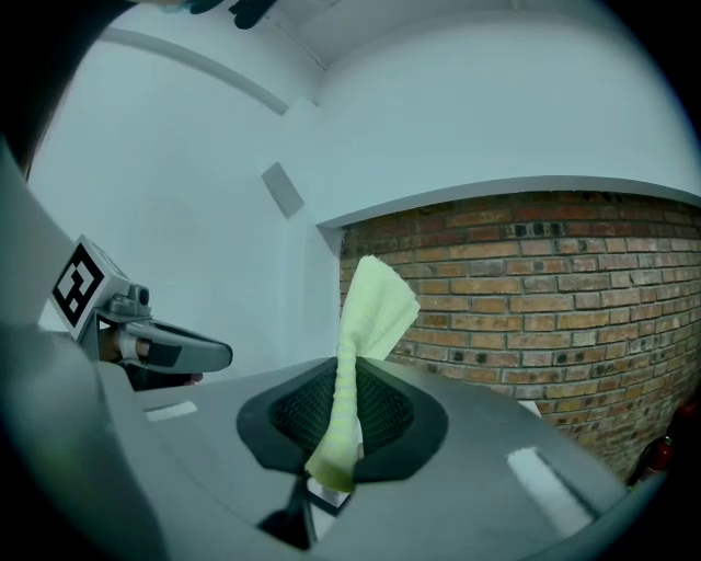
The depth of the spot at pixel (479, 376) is 41.2 centimetres.
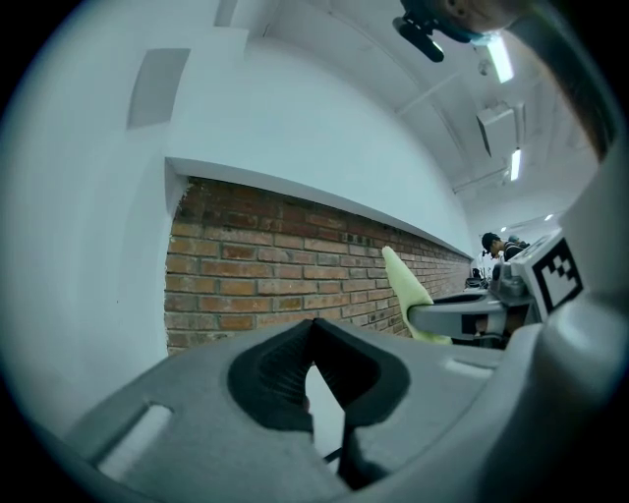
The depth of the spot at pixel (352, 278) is 69.1 centimetres.
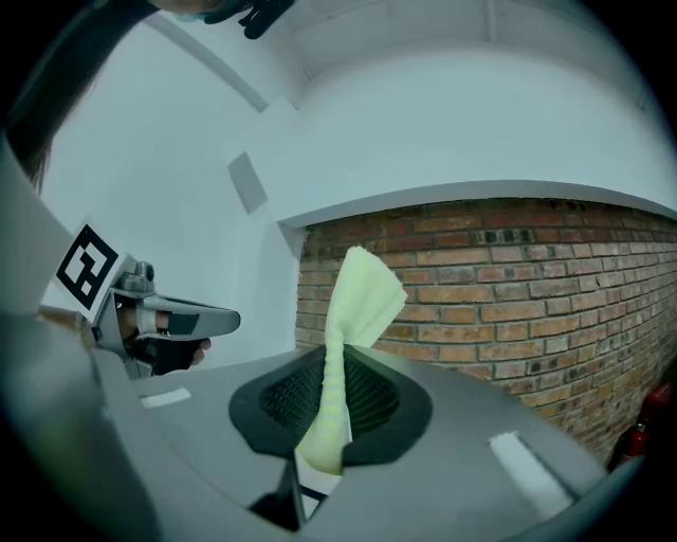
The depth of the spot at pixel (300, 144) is 62.0 centimetres.
